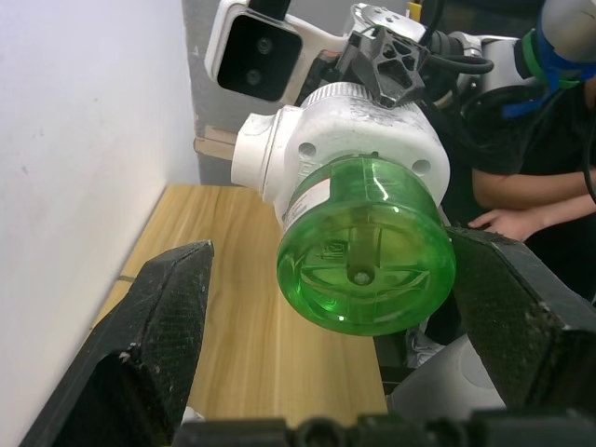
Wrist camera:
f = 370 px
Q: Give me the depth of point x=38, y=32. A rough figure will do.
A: 28 cm.
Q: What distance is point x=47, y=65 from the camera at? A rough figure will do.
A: 29 cm.
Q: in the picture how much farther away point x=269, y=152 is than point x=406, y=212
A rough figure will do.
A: 4 cm.
